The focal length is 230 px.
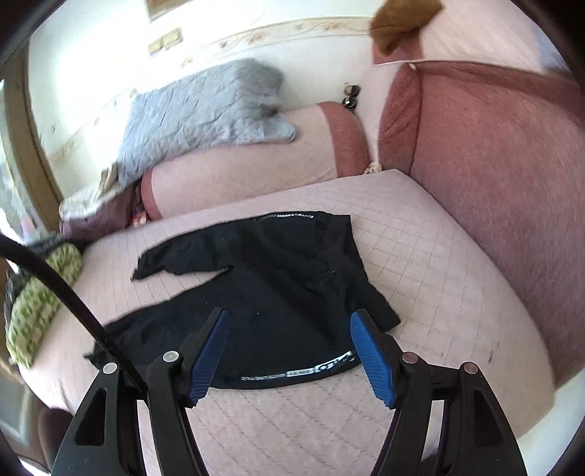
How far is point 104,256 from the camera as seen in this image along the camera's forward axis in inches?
23.45

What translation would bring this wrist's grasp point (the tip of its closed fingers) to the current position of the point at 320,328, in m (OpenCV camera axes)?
(0.037, 0.060, 0.139)

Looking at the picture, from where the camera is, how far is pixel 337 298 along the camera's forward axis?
0.948 ft

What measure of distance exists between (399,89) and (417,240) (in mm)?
466

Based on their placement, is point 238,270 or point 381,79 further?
point 381,79

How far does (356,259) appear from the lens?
36.5 cm

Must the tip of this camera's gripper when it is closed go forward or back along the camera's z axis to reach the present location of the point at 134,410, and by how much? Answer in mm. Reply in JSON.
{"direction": "back", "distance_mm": 78}

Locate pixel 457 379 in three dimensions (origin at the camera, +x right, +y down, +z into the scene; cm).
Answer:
(6.2, 4.7, 5.6)

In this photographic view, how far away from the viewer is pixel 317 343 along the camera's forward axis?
0.257 meters

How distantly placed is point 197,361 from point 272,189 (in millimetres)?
657

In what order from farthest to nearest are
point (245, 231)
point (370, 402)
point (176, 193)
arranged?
1. point (176, 193)
2. point (245, 231)
3. point (370, 402)

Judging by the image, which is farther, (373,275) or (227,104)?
(227,104)

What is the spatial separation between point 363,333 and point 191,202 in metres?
0.739

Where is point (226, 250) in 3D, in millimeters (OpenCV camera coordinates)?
(-128, -2, 439)

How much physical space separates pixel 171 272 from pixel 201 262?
0.086 m

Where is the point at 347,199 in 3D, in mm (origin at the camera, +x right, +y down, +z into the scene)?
(143, -131, 537)

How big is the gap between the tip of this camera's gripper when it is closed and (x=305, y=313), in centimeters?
16.7

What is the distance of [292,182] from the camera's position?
2.205 feet

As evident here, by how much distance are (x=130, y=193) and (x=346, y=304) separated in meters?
0.865

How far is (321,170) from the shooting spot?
65.0cm

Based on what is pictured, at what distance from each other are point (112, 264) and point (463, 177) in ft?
3.283

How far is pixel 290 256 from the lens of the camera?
38.9 centimetres

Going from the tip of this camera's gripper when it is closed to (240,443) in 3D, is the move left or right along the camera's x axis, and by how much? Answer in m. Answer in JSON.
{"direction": "left", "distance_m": 0.059}

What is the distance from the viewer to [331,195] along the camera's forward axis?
22.32 inches

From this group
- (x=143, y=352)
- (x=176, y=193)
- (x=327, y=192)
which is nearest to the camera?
(x=143, y=352)

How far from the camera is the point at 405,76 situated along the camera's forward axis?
43.9 centimetres

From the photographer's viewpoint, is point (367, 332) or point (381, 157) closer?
point (367, 332)
